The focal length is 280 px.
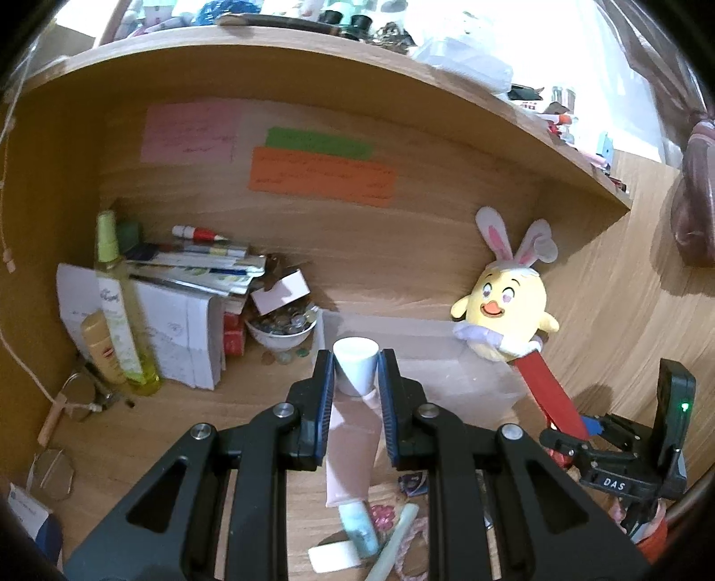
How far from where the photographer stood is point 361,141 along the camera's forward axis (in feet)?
1.14

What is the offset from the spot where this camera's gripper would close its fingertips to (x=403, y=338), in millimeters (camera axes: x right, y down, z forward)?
(70, 40, 275)

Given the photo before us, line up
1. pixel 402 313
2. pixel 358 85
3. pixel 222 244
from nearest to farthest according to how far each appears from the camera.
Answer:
pixel 358 85, pixel 222 244, pixel 402 313

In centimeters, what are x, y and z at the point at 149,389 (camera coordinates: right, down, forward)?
(-25.5, 12.3, 24.8)

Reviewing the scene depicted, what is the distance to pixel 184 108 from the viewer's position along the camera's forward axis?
25.7 cm

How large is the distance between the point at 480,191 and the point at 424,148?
13.4 cm

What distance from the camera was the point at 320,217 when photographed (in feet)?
1.28

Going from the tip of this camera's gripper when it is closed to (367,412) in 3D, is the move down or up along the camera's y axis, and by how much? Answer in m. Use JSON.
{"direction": "down", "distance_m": 0.023}

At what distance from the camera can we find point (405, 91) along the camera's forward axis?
171mm

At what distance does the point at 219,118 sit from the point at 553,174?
20.11 inches

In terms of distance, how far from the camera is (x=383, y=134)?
348 millimetres

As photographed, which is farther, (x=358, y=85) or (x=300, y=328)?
(x=300, y=328)

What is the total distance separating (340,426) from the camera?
117 mm

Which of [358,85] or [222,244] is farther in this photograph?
[222,244]

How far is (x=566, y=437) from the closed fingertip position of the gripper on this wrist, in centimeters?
20.6

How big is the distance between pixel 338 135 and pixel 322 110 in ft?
0.14

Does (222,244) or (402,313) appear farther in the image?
(402,313)

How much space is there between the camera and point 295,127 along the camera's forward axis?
1.039ft

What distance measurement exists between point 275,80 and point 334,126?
150mm

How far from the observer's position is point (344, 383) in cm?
11.6

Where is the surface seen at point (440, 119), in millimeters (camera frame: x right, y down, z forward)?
(89, -181, 243)

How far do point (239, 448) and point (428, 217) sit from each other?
0.43m

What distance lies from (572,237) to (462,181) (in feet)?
0.76

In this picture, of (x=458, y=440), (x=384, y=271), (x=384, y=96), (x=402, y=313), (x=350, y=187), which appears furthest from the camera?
(x=402, y=313)

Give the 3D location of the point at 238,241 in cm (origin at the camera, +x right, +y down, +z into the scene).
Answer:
(-17.3, -7.0, 37.2)

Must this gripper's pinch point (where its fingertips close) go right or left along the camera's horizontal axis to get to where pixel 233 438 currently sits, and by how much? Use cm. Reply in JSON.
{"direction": "left", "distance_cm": 3.7}

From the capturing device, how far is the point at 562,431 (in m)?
0.18
